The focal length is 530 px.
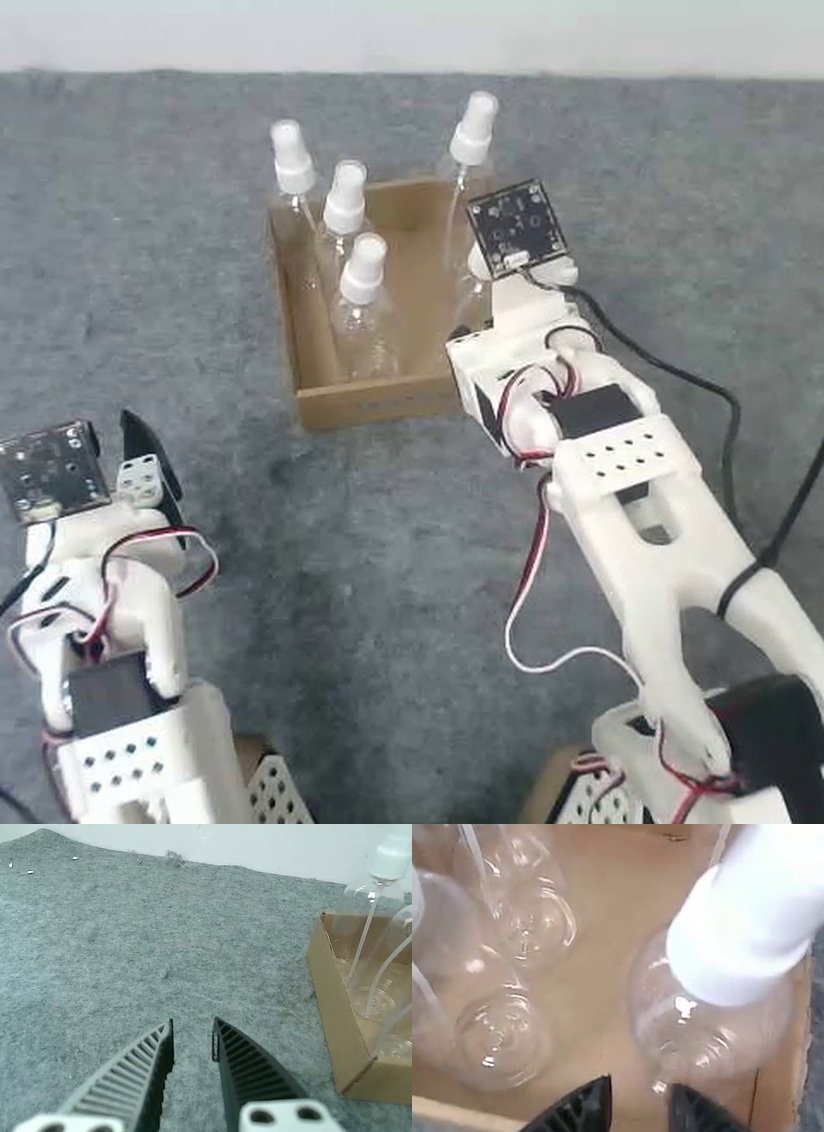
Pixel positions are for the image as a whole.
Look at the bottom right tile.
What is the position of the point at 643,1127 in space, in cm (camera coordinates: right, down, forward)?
(0.9, 5.6, 19.8)

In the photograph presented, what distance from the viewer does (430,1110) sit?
0.15 m

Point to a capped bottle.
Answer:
(757, 905)

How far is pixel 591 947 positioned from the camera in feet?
0.75

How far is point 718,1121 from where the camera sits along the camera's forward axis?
113mm

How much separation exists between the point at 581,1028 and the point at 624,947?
40 mm

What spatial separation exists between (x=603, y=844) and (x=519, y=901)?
52 mm

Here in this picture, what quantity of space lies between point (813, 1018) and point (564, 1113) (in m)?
0.13

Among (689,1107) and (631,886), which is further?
(631,886)

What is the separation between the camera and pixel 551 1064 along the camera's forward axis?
21.0 cm

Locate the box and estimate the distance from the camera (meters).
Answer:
[782,1080], 0.166 meters

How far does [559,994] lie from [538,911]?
0.04 meters

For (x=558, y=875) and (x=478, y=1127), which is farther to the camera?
(x=558, y=875)

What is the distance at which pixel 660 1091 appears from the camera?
201 millimetres

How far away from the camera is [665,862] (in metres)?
0.24

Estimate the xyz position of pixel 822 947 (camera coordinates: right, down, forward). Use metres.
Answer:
(0.087, -0.013, 0.220)

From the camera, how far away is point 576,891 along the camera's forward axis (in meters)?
0.24

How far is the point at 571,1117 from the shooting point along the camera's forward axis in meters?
0.12
